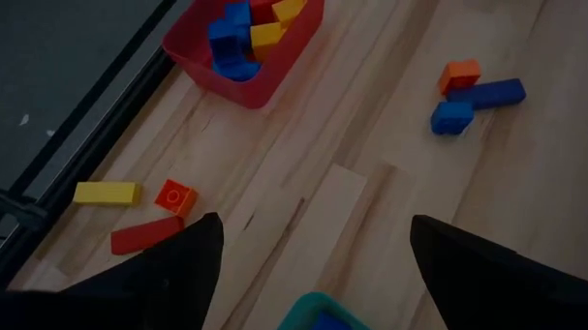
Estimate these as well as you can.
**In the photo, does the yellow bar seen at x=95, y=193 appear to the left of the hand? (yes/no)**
yes

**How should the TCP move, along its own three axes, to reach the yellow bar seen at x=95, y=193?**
left by 9.3 inches / down by 3.2 inches / forward by 8.9 inches

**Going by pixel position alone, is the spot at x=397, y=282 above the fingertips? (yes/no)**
no

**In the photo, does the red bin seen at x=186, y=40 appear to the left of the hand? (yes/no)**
yes

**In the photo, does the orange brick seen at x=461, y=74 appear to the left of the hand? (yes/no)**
no

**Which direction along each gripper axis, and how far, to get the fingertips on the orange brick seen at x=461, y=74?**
right by 6.6 inches / up by 1.8 inches / forward by 10.0 inches

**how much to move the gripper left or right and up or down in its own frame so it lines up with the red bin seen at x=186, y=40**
left by 5.5 inches / up by 3.2 inches

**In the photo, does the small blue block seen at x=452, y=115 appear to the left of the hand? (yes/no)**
no

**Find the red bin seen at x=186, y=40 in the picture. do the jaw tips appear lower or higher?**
lower

